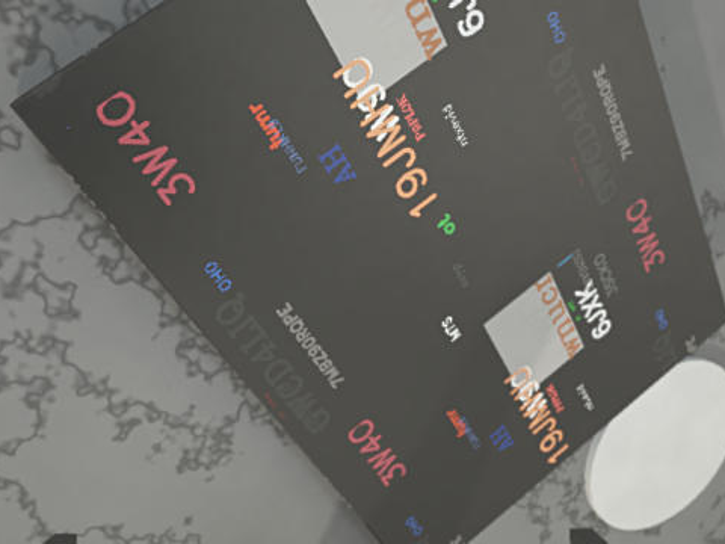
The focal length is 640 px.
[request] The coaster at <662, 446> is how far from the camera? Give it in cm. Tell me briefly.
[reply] Roughly 33 cm.
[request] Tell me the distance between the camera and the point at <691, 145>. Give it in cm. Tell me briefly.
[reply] Roughly 28 cm.
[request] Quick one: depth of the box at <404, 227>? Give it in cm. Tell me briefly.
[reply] Roughly 21 cm from the viewpoint.
